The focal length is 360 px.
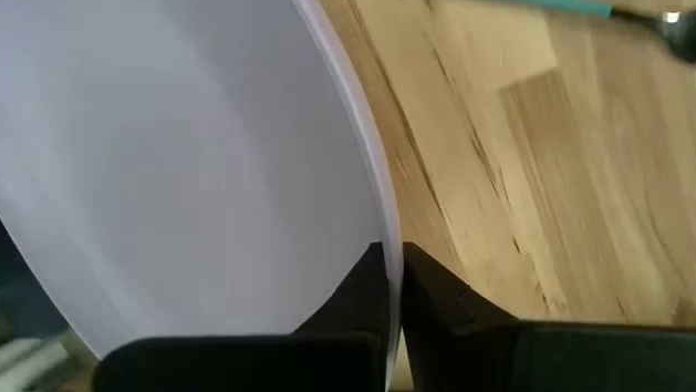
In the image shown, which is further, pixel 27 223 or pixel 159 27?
pixel 27 223

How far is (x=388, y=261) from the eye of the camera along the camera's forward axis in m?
0.087

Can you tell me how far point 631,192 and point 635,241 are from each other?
0.029 metres

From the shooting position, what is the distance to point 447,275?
0.079 metres

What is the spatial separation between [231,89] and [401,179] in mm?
147

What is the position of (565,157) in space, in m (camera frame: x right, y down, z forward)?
(0.122, -0.021, 0.198)

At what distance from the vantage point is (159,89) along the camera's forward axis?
136 mm

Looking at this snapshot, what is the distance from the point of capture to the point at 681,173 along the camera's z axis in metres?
0.178

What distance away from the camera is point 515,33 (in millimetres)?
191

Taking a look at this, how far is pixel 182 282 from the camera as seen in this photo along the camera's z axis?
0.515 feet

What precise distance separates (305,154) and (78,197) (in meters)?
0.122

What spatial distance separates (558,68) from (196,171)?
186 millimetres

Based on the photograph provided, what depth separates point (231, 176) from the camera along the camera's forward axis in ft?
0.445

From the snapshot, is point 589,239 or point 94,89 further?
point 589,239

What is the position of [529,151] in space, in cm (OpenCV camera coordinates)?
(10.5, -2.6, 20.5)

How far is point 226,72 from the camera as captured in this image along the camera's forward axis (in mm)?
119

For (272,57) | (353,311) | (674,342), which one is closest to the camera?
(674,342)

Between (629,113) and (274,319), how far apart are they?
19.9 cm

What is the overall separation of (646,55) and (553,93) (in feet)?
0.137

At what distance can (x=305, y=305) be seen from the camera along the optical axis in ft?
0.429

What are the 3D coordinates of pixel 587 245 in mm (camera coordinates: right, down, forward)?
(140, 29, 206)

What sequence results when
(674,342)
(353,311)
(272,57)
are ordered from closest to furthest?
(674,342)
(353,311)
(272,57)
